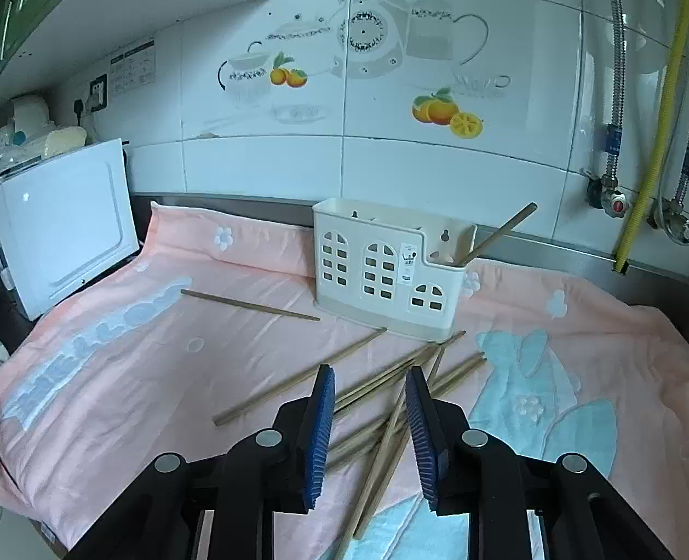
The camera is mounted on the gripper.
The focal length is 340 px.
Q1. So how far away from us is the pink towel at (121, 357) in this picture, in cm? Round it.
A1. ~36 cm

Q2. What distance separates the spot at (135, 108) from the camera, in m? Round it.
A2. ~0.55 m

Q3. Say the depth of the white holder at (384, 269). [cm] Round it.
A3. ~39 cm

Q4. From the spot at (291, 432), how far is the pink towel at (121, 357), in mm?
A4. ~390 mm

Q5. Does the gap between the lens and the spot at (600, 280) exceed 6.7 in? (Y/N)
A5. Y

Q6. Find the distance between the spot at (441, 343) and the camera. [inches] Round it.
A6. ~16 in

